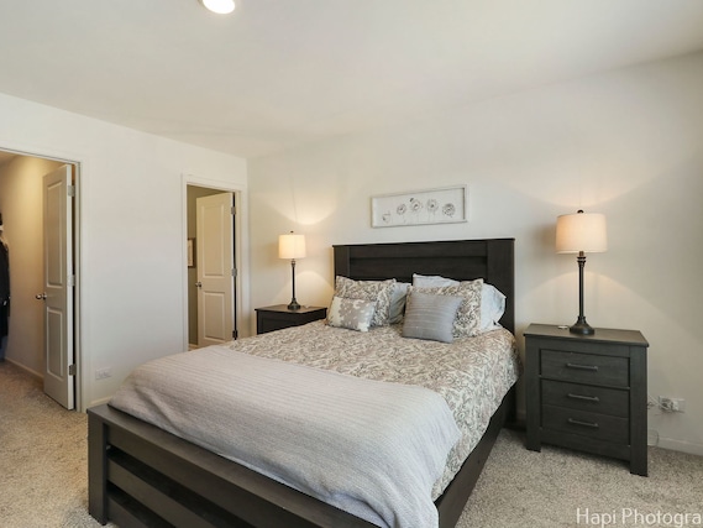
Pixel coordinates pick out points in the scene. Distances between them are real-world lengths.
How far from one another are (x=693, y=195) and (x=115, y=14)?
3.49 meters

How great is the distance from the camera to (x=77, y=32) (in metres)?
2.03

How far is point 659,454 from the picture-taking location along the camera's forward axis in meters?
2.39

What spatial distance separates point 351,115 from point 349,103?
269 mm

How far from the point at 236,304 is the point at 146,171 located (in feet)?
5.86

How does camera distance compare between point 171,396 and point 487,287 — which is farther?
point 487,287

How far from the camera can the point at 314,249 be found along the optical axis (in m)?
4.05

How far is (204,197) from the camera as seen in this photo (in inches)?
190

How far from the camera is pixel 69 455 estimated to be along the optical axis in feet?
7.80

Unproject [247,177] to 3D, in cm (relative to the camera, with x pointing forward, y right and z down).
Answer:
(459, -128, -106)

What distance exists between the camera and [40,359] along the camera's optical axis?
4.09 metres

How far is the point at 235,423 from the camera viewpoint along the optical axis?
1417 mm

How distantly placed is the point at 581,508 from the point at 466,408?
864mm

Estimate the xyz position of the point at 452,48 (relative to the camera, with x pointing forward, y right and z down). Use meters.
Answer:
(2.26, 0.60, -1.29)

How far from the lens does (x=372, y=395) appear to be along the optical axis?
4.74ft

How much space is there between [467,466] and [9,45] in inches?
131

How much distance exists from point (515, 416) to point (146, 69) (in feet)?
11.7

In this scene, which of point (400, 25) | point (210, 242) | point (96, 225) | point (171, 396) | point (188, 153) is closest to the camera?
point (171, 396)

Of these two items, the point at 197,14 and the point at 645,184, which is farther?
the point at 645,184

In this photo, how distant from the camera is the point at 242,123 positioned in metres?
3.40

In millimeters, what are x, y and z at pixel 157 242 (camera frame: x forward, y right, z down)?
(3641, -1905, -206)

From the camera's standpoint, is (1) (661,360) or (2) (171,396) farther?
(1) (661,360)

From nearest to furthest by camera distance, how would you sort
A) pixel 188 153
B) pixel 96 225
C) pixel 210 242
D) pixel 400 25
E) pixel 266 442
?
pixel 266 442
pixel 400 25
pixel 96 225
pixel 188 153
pixel 210 242
